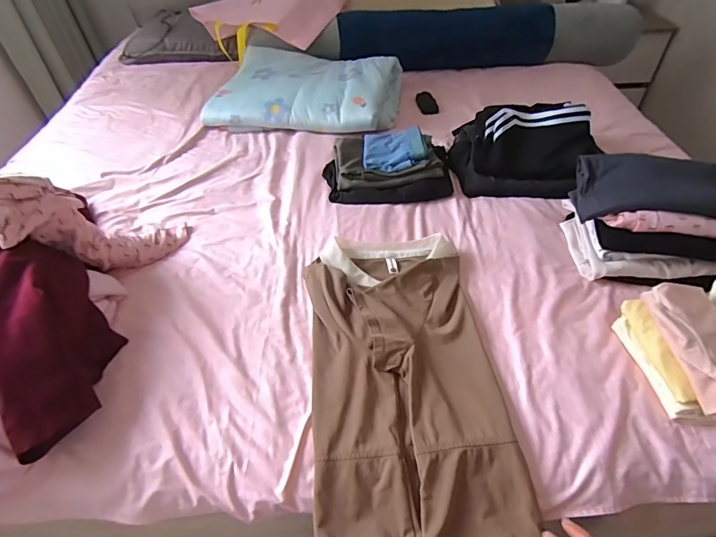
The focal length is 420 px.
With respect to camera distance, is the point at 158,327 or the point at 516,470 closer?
the point at 516,470

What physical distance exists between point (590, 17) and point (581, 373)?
4.442 ft

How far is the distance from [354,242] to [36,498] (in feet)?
2.037

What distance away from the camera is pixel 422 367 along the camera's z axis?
0.631 m

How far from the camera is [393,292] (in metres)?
0.731

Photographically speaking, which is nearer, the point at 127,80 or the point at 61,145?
the point at 61,145

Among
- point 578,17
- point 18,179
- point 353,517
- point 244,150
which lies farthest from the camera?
point 578,17

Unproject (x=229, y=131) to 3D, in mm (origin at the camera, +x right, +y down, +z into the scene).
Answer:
(-371, -394, 1214)

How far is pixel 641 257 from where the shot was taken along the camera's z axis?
2.433 feet

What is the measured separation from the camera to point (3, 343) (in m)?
0.564

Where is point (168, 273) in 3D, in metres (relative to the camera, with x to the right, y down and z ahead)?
(-0.367, 0.009, 0.813)

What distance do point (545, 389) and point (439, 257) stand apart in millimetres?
278

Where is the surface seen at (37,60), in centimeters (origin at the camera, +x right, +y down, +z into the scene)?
(-129.7, -84.2, 170.3)

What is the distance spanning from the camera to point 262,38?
1351mm

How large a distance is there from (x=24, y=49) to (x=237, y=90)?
1098mm

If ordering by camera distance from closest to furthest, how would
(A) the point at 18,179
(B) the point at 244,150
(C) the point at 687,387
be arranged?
(C) the point at 687,387
(A) the point at 18,179
(B) the point at 244,150

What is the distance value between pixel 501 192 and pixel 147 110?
1107mm

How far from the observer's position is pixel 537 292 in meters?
0.745

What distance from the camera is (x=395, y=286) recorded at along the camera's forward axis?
74.3cm

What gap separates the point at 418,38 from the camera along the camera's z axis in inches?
56.27

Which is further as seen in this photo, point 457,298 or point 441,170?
point 441,170

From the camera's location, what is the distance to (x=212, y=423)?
606 millimetres

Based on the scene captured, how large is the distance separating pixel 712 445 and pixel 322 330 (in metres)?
0.566
